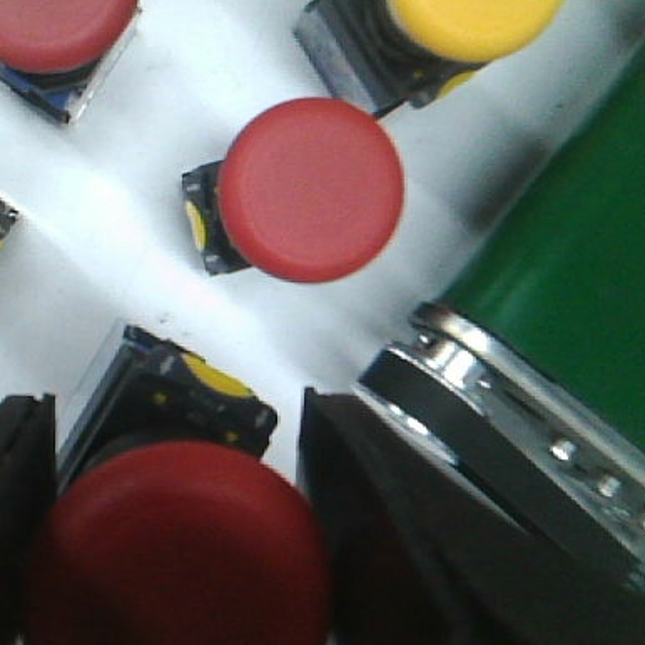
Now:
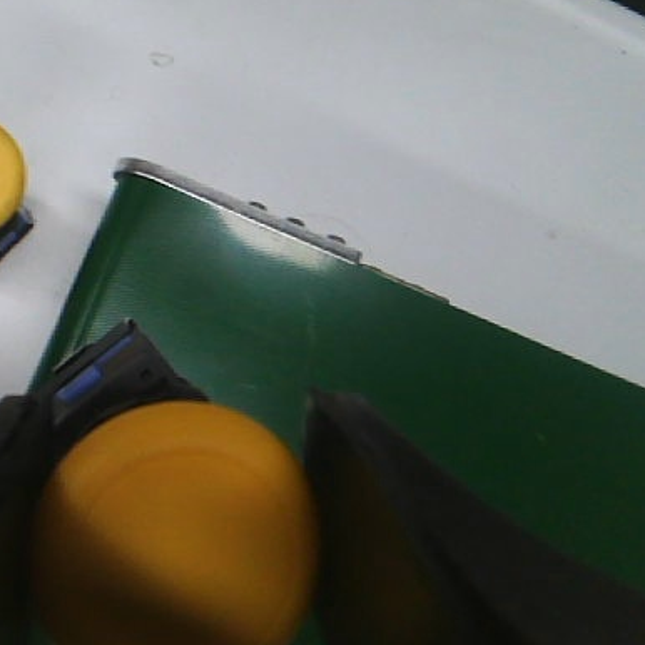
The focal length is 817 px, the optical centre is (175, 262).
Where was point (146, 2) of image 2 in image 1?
out of view
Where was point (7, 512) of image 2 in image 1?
on the gripper
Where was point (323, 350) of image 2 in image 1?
out of view
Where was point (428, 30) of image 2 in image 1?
out of view
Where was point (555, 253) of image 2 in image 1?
out of view
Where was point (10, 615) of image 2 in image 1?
on the gripper
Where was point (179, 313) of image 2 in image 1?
out of view
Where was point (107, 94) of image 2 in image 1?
out of view
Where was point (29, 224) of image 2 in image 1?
out of view
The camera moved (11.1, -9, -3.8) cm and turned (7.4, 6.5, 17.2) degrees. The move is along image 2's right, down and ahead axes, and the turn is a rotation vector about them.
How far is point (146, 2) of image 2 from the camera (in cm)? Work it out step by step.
Same point in image 1: out of view, so can't triangulate
Depth by eye ≈ 33.5 cm
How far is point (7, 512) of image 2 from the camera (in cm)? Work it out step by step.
Same point in image 1: it moves with the camera, so can't triangulate
Depth by eye ≈ 9.8 cm
